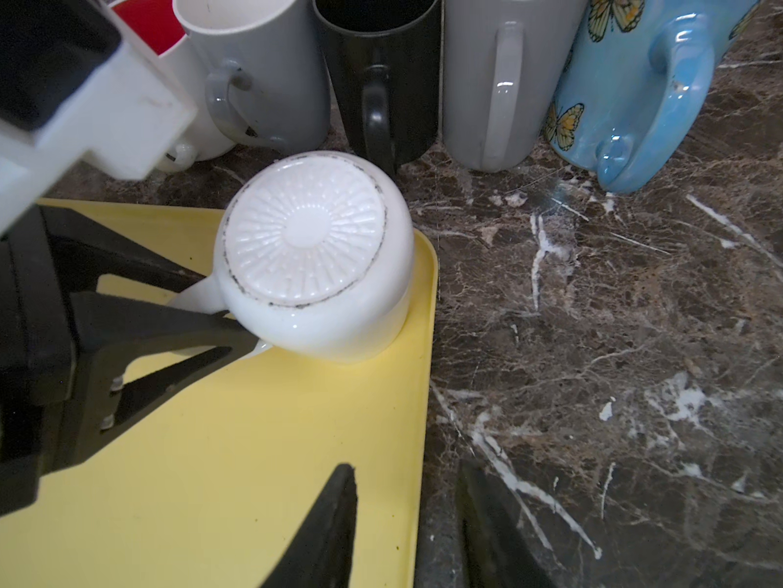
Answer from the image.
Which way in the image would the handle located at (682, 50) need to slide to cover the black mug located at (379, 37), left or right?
left
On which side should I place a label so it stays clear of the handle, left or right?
left
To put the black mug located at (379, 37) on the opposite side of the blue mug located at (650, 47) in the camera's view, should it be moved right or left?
right
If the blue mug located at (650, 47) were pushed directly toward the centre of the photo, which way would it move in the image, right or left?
left
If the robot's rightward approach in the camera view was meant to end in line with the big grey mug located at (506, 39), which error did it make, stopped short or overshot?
stopped short
